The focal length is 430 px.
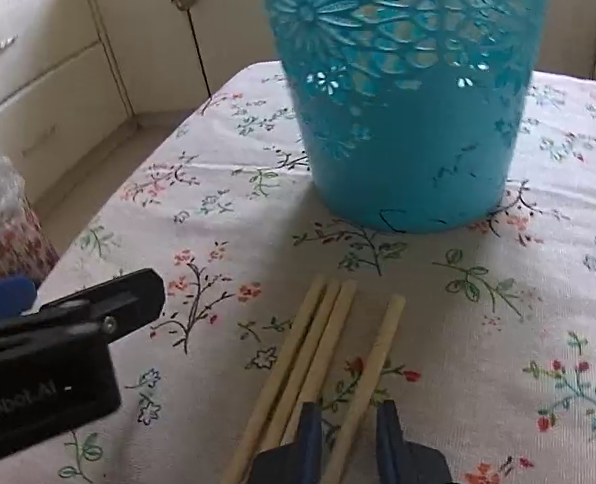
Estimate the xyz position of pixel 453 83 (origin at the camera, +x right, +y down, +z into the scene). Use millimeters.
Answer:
(52, -57, 134)

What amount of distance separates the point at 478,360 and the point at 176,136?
26.4 cm

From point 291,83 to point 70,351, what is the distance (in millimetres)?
138

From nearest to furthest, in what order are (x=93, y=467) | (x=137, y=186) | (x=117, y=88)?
(x=93, y=467)
(x=137, y=186)
(x=117, y=88)

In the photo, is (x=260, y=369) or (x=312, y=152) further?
(x=312, y=152)

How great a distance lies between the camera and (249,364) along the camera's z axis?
0.485 ft

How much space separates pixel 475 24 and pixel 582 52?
3.275 feet

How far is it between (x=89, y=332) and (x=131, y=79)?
154.3cm

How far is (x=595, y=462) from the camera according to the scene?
0.093 m

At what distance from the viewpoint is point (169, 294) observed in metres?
0.183

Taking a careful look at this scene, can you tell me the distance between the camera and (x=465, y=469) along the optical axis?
104 mm

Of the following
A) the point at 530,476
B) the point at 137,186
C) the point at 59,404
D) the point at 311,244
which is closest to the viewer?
the point at 59,404

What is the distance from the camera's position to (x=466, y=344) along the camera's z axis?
138 millimetres

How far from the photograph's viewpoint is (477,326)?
14.3cm

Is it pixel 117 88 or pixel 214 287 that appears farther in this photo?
pixel 117 88

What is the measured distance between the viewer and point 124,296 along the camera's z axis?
0.413 feet

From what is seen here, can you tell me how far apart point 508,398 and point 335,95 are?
123mm

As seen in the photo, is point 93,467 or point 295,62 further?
point 295,62

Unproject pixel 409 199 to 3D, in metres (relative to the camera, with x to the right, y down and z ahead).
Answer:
(0.046, -0.019, 0.174)

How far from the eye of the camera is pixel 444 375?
13.0 cm

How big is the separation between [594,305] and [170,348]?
0.171m

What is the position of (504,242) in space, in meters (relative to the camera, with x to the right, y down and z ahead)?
(0.091, -0.002, 0.173)

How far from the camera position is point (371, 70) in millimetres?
137
